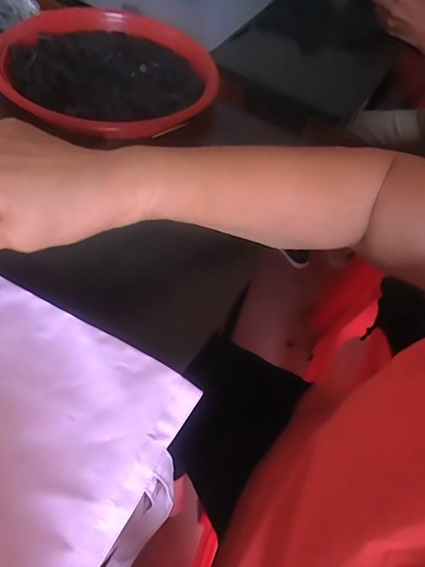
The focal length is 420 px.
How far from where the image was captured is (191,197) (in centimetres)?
28.7

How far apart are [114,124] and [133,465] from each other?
0.308 meters

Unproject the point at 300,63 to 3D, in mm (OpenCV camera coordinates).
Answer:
(143, -353, 661)

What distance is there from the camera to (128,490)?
0.255 metres

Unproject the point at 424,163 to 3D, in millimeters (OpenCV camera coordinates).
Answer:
(167, -94, 318)

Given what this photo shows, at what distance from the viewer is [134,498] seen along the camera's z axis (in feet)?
0.846

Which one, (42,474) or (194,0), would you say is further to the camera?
(194,0)

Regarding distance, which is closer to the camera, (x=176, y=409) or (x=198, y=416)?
(x=176, y=409)

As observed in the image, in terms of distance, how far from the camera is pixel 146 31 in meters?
0.529

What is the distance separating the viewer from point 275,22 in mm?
670

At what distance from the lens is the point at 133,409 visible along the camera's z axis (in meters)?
0.276

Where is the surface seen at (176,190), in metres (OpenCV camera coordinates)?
(-0.023, -0.062, 0.280)

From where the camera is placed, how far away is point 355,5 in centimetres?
72.1

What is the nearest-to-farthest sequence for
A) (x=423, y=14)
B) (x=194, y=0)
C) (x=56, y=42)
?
(x=56, y=42), (x=194, y=0), (x=423, y=14)

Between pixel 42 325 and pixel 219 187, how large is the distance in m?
0.160

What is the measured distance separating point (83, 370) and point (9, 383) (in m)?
0.046

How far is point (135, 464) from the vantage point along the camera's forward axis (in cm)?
26.1

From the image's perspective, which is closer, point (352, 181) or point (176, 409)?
point (176, 409)

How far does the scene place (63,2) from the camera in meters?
0.607

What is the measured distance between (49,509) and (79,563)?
3.3cm

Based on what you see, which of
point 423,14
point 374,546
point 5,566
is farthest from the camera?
point 423,14

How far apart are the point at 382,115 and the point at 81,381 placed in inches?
34.34

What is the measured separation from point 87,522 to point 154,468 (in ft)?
0.157
